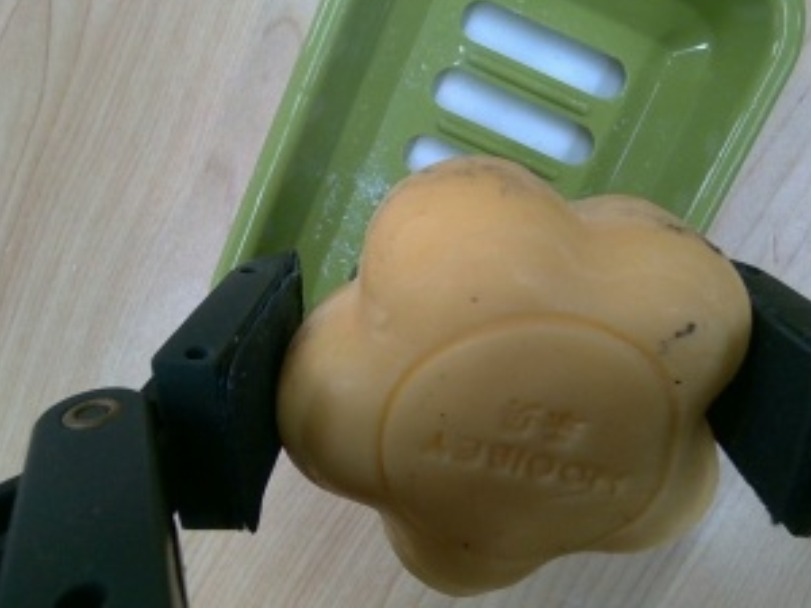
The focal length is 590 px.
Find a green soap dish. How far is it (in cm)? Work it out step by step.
Position in the image: (723, 52)
Endpoints: (268, 133), (755, 133)
Span in the image = 755 - 268 = 487 px
Actual span ≈ 10.1 cm
Depth = focal length · actual span / span in the image = 590 · 10.1 / 487 = 12.2 cm
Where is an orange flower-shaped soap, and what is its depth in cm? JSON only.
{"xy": [520, 393], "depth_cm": 6.1}
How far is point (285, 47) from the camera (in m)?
0.154
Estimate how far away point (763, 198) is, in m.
0.155
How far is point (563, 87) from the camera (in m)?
0.143
